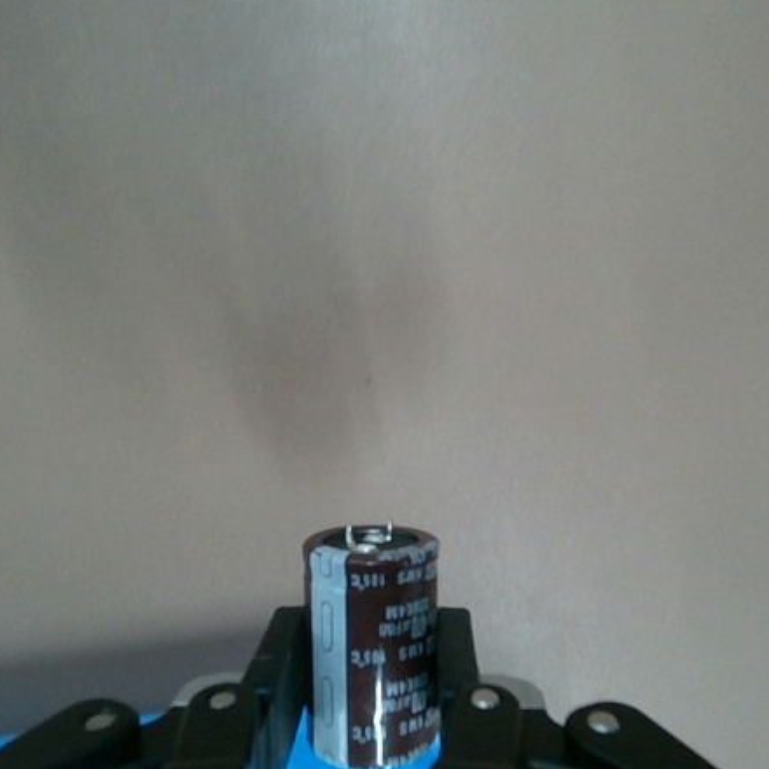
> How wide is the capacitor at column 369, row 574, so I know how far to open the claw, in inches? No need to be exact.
around 1 inch
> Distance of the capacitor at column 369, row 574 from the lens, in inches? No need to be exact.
around 5 inches
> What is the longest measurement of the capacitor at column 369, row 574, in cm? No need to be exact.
around 5 centimeters
